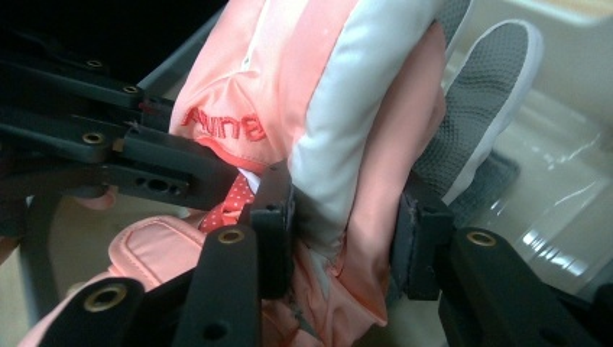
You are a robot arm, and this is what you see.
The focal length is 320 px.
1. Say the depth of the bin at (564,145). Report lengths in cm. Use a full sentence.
Seen from the camera, the bin at (564,145) lies at a depth of 16.5 centimetres.
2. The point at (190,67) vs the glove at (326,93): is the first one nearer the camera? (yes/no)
no
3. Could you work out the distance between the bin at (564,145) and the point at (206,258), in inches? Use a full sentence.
The Euclidean distance from the bin at (564,145) to the point at (206,258) measures 7.5 inches.
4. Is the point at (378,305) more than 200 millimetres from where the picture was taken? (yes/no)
no
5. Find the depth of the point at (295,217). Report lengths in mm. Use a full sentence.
Looking through the camera, the point at (295,217) is about 87 millimetres away.
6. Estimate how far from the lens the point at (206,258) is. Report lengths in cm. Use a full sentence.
The z-distance from the camera to the point at (206,258) is 6.1 centimetres.
